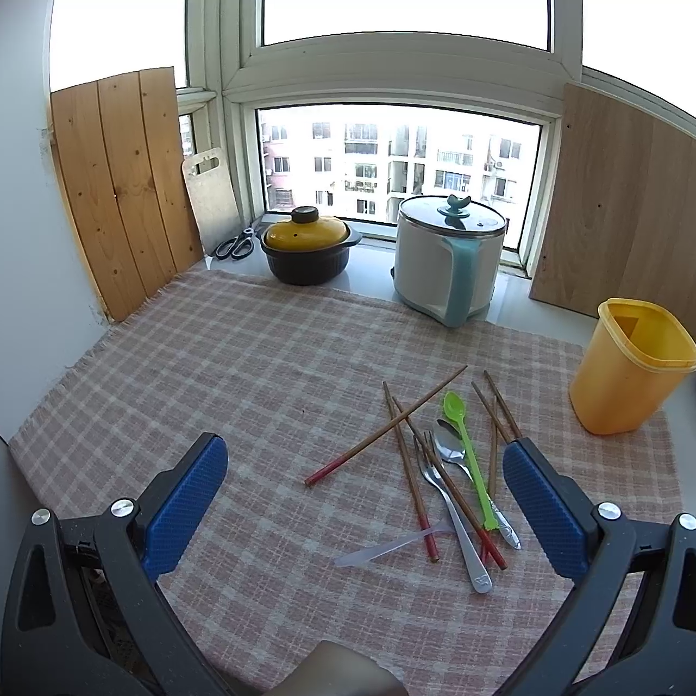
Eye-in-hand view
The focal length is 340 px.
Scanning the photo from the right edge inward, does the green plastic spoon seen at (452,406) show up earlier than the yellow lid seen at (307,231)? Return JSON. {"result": "yes"}
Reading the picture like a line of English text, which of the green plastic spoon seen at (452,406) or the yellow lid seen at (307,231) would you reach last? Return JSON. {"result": "the green plastic spoon"}
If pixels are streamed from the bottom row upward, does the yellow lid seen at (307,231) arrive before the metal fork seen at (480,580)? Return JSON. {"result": "no"}
